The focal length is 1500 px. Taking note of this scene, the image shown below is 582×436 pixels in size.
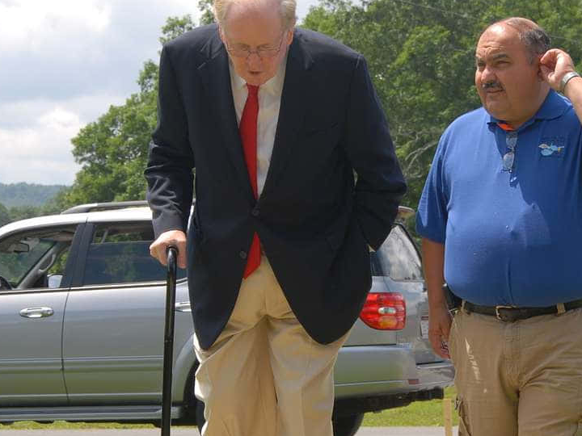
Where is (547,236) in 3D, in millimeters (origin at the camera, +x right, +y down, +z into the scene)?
(795, 59, 4598)

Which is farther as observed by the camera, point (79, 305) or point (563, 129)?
point (79, 305)

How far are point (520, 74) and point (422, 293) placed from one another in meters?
6.78

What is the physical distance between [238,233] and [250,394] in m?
0.54

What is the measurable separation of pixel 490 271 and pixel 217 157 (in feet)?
3.24

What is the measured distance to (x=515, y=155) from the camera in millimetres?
4770

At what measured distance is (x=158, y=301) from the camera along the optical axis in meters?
11.3

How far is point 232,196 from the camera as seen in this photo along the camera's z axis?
4.93 m

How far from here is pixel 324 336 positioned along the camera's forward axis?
4.87m

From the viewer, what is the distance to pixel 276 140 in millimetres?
4887

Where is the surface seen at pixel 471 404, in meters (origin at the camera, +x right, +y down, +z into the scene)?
(0.59, 0.61, 4.82)

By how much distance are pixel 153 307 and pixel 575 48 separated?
40.8 meters

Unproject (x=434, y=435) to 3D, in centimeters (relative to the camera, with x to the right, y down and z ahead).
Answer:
(141, 215, 1467)

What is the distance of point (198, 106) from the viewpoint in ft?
16.4

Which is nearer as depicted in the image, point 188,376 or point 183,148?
point 183,148

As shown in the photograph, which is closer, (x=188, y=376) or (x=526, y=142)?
(x=526, y=142)

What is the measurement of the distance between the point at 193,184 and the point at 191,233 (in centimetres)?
26

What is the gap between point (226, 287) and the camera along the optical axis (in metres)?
4.88

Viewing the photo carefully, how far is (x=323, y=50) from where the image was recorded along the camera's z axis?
497cm

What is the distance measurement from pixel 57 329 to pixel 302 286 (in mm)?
6960

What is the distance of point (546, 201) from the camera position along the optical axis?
4.63 meters
